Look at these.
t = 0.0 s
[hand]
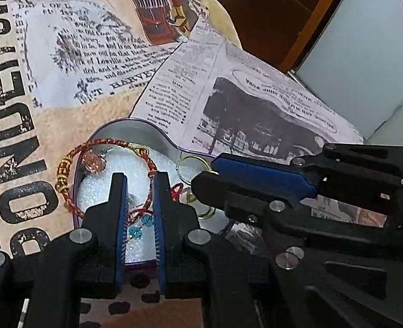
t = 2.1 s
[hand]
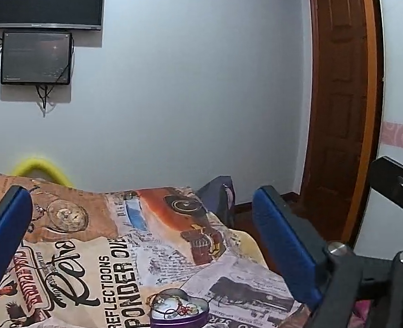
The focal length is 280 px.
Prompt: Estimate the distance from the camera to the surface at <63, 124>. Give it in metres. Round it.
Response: 1.44 metres, roughly.

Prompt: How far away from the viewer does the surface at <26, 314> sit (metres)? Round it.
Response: It's 0.37 metres away.

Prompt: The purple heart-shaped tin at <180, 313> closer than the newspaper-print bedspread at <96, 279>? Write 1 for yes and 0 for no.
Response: 1

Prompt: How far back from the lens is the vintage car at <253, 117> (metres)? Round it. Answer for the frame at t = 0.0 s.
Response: Approximately 0.25 metres.

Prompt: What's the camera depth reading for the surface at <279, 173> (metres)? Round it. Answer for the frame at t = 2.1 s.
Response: 2.39 metres from the camera.

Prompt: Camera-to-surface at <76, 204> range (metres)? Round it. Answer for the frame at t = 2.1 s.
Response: Looks like 0.83 metres.

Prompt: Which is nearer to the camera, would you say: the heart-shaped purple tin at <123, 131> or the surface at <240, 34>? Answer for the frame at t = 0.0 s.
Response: That's the heart-shaped purple tin at <123, 131>.

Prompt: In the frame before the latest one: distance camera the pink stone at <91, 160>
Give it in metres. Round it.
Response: About 0.16 metres from the camera.

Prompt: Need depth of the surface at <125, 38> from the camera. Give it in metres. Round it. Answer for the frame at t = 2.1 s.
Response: Its depth is about 1.48 metres.

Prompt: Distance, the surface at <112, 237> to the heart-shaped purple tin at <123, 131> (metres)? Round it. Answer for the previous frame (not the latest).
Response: Somewhere around 0.10 metres.

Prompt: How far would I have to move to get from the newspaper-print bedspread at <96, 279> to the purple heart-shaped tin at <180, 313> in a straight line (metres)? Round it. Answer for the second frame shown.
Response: Somewhere around 0.19 metres.

